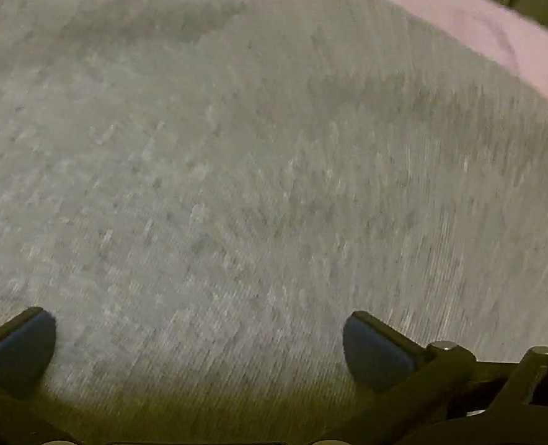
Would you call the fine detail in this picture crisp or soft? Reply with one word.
Soft
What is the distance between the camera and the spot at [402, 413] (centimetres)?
Around 7.7cm.
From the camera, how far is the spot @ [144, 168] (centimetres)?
It's 16.5cm away.
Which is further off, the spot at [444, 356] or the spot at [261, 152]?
It's the spot at [261, 152].
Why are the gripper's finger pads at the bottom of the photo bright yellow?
The gripper's finger pads aren't bright yellow; they are dark.
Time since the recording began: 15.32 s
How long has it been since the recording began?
15.32 seconds
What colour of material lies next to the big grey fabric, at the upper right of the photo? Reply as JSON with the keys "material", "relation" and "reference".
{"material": "pink material", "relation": "next to", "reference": "grey fabric"}
